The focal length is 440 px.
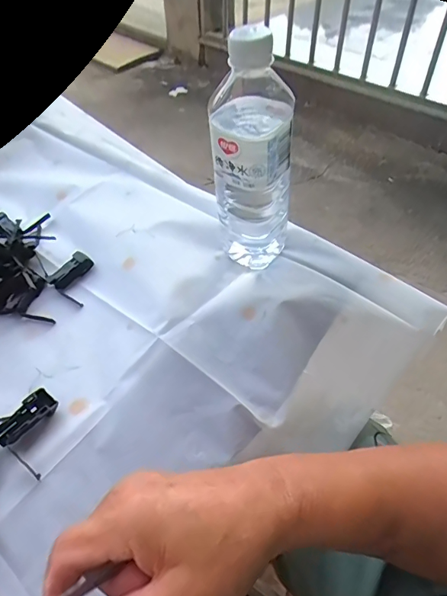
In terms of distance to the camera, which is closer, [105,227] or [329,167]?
[105,227]

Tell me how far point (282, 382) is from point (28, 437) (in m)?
0.208

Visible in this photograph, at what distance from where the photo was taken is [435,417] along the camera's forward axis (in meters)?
0.895

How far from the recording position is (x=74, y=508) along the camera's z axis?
0.314 meters

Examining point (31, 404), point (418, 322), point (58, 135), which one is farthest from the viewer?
point (58, 135)

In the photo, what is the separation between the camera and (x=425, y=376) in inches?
37.08

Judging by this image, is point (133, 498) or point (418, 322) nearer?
point (133, 498)

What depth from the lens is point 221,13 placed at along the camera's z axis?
6.659 ft

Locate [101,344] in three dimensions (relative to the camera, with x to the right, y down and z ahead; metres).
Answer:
(-0.110, 0.042, 0.399)

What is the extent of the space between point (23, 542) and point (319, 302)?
0.300 m

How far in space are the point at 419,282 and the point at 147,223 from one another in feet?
3.077

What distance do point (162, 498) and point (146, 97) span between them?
2.005 meters

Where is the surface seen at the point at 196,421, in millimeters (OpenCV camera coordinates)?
(-21, 96, 344)

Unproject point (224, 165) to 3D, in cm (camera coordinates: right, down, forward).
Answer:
(0.1, -11.2, 37.2)

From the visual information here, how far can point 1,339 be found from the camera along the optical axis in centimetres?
41.3

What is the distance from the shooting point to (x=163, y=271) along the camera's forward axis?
1.455ft

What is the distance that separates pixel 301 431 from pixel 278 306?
11.3 centimetres

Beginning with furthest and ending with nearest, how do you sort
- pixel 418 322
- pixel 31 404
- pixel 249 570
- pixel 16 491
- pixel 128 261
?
pixel 128 261 > pixel 418 322 > pixel 31 404 > pixel 16 491 > pixel 249 570

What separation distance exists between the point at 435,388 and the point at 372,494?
0.787 meters

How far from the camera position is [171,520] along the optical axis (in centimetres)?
20.6

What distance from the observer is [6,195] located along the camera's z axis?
1.814ft

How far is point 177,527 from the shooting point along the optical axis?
0.671 ft

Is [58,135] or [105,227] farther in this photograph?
[58,135]
